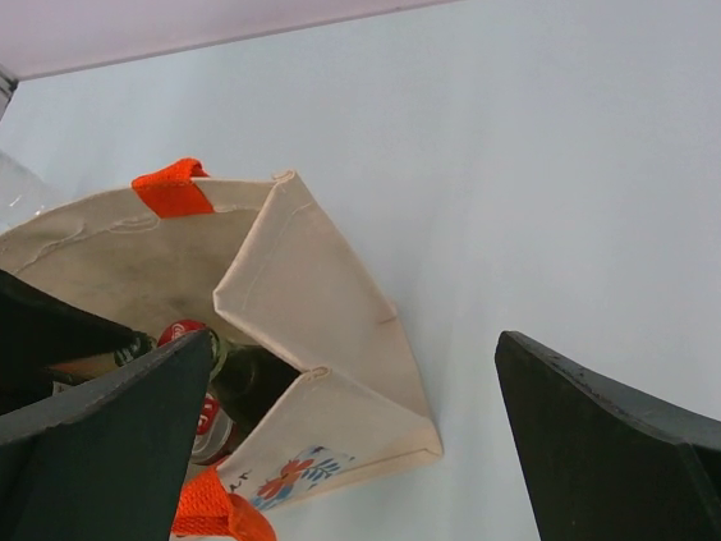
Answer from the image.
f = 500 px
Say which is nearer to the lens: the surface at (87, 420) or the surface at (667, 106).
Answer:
the surface at (87, 420)
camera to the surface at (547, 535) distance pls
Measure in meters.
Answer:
approximately 0.110 metres
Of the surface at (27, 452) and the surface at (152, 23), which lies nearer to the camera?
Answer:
the surface at (27, 452)
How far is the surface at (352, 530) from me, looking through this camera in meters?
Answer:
approximately 0.397 metres
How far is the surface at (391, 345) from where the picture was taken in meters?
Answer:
approximately 0.440 metres
